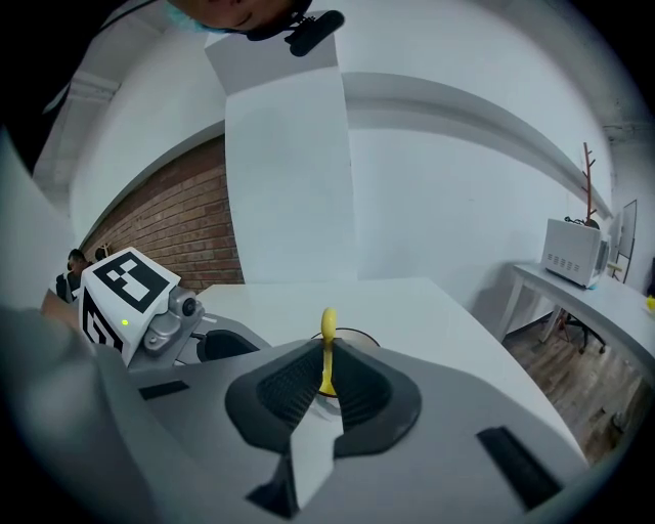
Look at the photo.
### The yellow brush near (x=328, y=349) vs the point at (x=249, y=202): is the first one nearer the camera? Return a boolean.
True

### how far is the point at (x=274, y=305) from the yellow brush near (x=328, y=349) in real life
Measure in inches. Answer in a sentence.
The distance from the yellow brush near (x=328, y=349) to the point at (x=274, y=305) is 12.4 in.

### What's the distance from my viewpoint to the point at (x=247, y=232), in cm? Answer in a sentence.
The point at (x=247, y=232) has a depth from the camera of 47.9 cm.

